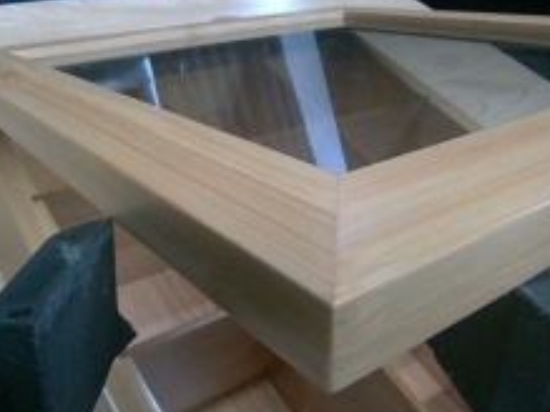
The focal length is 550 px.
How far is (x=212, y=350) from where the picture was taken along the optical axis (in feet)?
0.62

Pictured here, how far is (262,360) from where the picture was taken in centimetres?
21.9

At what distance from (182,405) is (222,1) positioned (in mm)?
410

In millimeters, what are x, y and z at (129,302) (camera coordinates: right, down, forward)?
(-67, 44, 243)

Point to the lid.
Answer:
(197, 179)

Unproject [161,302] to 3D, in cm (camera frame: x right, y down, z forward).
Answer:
(-5.3, 4.5, 24.7)

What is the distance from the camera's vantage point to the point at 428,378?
25.1 cm

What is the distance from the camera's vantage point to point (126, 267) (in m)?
0.25

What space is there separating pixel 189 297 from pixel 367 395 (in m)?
0.10

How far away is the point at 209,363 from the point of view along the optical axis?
0.19 meters

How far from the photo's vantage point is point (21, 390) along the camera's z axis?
0.07m

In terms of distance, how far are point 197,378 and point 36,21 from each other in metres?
0.34

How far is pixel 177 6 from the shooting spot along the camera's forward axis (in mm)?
487

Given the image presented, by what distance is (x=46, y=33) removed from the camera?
40.8 cm
